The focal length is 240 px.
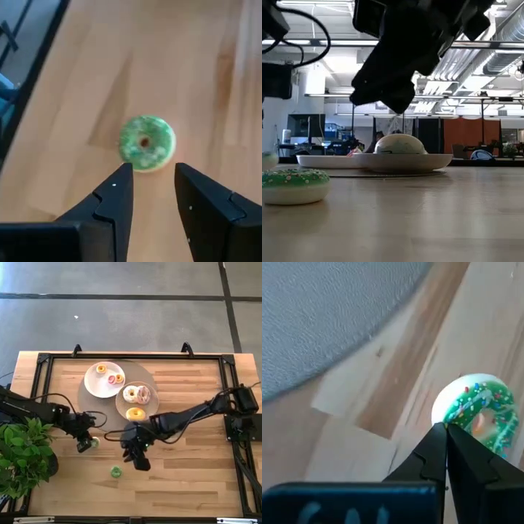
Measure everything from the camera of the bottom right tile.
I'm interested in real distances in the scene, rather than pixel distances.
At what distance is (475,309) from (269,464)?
0.460 feet

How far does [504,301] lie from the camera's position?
5.86 inches

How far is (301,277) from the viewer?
123 mm

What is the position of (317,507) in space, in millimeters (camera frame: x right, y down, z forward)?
(-11, 17, 37)

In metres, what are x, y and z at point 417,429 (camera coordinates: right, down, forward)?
(0.014, 0.020, 0.133)

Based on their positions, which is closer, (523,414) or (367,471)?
(367,471)

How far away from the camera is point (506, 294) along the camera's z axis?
14.9cm

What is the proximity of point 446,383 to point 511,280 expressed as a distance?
8.7cm

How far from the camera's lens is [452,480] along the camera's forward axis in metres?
0.087

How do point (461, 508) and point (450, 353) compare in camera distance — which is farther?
point (450, 353)

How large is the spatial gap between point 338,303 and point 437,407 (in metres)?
0.074

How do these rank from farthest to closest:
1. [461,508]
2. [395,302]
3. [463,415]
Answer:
1. [395,302]
2. [463,415]
3. [461,508]

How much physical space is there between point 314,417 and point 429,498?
0.098m

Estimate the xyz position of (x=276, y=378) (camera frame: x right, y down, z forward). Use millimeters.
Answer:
(-53, -7, 119)

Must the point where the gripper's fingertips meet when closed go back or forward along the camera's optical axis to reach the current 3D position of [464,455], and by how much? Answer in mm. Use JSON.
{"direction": "back", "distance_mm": 34}

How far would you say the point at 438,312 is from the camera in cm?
13.8

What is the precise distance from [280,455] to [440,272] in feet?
0.432

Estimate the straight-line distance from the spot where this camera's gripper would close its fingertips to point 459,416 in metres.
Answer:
0.012

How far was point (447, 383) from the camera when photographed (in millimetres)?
138

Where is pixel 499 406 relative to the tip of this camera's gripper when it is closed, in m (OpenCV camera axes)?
(0.030, -0.013, 0.013)

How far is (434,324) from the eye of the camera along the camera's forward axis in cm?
13.7

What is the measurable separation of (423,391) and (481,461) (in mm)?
71

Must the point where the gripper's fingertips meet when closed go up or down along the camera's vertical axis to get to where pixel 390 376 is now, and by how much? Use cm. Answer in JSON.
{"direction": "up", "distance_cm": 2.9}

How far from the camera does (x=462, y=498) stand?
0.074 m

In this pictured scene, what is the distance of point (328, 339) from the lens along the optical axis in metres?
0.124

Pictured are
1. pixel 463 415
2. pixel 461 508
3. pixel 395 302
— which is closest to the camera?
pixel 461 508
